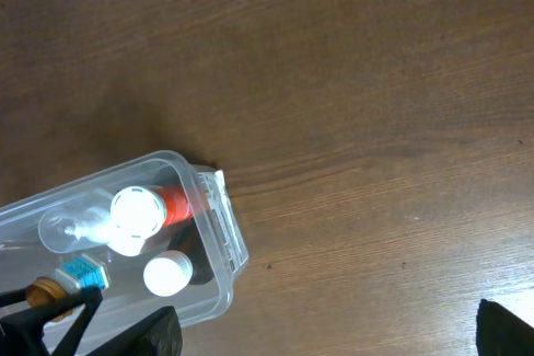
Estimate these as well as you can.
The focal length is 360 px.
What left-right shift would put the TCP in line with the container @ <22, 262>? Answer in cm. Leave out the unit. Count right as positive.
-32.7

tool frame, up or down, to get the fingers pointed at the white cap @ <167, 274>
down

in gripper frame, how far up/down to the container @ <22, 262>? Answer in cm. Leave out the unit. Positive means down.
15.9

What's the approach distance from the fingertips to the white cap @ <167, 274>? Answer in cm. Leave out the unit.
13.5

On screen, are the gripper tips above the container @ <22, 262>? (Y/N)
N.

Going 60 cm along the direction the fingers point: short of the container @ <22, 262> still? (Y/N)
N.

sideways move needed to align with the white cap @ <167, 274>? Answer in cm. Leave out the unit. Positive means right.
-10.5

